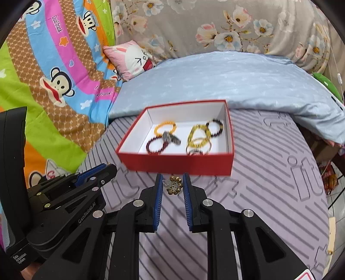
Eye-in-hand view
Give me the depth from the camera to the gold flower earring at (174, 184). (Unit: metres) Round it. Around 0.14 m
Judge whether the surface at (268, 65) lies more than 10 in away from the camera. Yep
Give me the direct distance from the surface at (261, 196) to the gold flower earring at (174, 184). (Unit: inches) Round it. Around 6 in
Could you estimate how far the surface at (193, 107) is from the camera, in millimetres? Around 346 mm
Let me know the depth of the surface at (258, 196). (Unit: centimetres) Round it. Around 18 cm
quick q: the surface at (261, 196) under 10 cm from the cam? Nope
